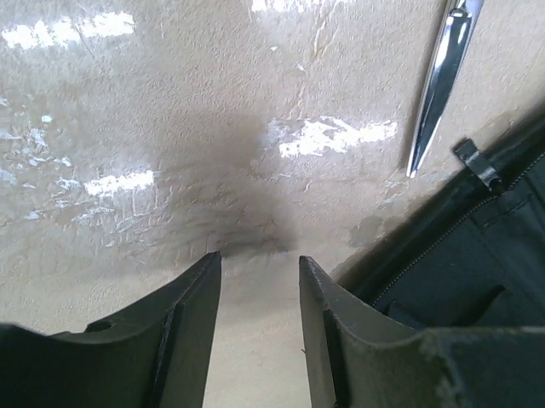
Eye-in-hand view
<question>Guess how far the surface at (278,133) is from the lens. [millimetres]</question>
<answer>132 millimetres</answer>
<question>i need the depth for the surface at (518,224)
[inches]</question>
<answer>6.6 inches</answer>
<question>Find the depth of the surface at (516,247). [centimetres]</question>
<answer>17.8 centimetres</answer>
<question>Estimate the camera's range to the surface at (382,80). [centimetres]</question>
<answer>13.0 centimetres</answer>
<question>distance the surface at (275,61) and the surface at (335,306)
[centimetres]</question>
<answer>8.7 centimetres</answer>
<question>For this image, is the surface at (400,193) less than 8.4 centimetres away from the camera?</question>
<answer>no</answer>
